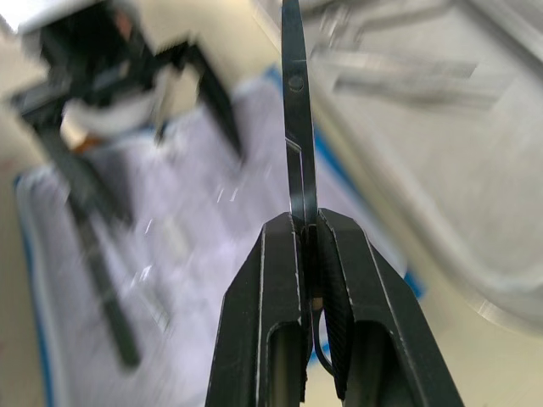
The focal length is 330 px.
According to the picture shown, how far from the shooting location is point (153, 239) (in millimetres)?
185

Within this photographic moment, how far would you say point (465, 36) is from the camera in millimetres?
275

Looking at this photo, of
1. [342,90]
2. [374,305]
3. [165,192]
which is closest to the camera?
[374,305]

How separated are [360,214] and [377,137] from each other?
0.063 m

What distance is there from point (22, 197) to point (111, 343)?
4.09 inches

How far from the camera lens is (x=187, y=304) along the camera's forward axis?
0.561 feet

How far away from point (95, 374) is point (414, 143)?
0.228m

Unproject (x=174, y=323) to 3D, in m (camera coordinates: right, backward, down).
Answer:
(-0.049, -0.167, 0.062)

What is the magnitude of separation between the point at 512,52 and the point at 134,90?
0.936ft

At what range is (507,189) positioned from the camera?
213 millimetres

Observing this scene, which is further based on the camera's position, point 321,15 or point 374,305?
point 321,15

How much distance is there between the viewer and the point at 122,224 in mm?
184

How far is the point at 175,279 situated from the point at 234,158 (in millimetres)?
79

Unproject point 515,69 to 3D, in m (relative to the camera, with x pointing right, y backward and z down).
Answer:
(0.191, -0.259, -0.102)

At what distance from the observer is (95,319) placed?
167 mm

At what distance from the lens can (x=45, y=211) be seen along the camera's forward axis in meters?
0.190

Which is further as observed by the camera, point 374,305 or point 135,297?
point 135,297

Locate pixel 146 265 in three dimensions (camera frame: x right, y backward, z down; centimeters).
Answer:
(-6.8, -17.9, 3.6)

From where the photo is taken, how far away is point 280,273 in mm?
66

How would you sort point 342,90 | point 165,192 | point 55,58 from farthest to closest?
1. point 342,90
2. point 165,192
3. point 55,58

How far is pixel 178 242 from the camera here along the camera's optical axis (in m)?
0.185

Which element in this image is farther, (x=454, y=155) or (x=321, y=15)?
(x=321, y=15)

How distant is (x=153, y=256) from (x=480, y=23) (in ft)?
1.021
